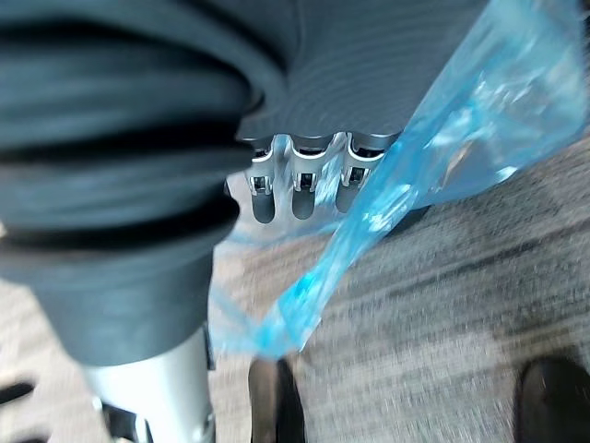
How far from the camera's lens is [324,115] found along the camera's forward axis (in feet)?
0.22

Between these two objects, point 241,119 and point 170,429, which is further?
point 170,429

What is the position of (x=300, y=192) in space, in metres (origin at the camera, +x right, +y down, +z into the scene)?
(0.007, -0.022, 0.153)

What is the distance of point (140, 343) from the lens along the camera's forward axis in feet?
0.23

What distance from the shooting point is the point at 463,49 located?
0.480 ft

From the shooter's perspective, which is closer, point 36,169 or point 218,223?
point 36,169

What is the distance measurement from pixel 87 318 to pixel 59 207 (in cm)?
2.9

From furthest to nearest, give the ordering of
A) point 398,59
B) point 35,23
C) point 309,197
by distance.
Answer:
point 309,197 → point 398,59 → point 35,23

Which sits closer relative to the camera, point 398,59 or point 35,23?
point 35,23

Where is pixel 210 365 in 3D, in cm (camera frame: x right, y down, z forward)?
(-2.6, 4.5, 9.5)

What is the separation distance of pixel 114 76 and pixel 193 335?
0.219ft

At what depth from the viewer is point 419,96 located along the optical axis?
6.3 cm

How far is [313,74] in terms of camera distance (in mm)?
54

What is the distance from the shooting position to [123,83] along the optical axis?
38 millimetres

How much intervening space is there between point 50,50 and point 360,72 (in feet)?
0.16

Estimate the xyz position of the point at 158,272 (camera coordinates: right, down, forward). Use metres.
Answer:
(-0.028, 0.009, 0.061)

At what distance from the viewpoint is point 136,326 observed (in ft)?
0.22

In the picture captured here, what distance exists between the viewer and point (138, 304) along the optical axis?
6.3 cm

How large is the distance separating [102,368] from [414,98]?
99mm

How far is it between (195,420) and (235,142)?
86mm

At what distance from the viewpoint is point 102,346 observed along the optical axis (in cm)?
6.6

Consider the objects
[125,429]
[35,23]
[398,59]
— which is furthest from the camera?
[125,429]

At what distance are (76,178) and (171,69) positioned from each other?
0.02m
